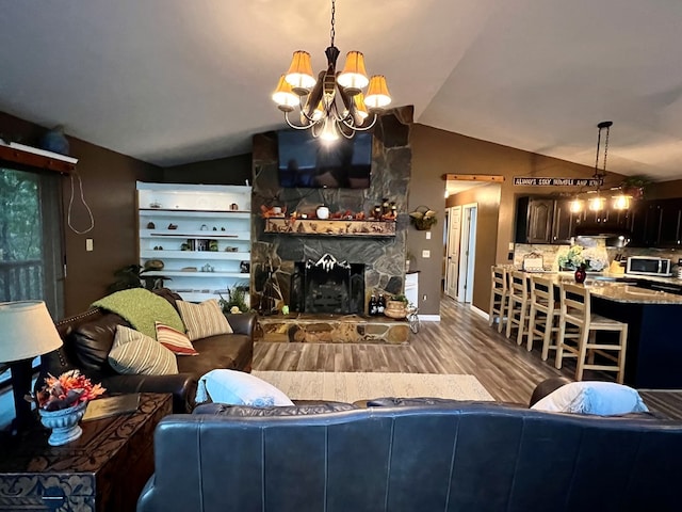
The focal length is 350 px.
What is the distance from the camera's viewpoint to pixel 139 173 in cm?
498

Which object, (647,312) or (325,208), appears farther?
(325,208)

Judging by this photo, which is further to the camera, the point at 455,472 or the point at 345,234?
the point at 345,234

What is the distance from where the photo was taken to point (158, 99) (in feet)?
10.6

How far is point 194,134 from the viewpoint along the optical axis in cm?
438

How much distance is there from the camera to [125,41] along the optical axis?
2328 mm

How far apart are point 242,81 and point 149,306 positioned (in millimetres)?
2153

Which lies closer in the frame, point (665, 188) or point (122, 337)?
point (122, 337)

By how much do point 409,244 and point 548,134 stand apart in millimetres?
2505

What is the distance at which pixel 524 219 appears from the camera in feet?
18.8

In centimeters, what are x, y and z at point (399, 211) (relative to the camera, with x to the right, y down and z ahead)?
(84, -64, 509)

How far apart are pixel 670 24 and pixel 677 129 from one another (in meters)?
2.06

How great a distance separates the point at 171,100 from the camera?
331 centimetres

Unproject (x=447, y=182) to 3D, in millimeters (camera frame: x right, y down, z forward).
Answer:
(1834, -1262, 6113)

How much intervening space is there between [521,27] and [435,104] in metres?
2.08

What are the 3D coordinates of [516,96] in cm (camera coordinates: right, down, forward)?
(204, -186, 412)

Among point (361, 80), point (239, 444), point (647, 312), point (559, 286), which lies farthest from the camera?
point (559, 286)

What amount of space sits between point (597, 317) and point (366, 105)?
10.7ft

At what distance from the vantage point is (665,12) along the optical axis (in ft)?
7.93

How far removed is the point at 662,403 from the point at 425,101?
4.16m

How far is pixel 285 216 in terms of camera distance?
193 inches

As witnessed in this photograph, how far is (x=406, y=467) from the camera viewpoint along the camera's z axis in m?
1.15

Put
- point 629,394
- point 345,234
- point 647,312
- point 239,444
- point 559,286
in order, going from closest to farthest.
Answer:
point 239,444
point 629,394
point 647,312
point 559,286
point 345,234
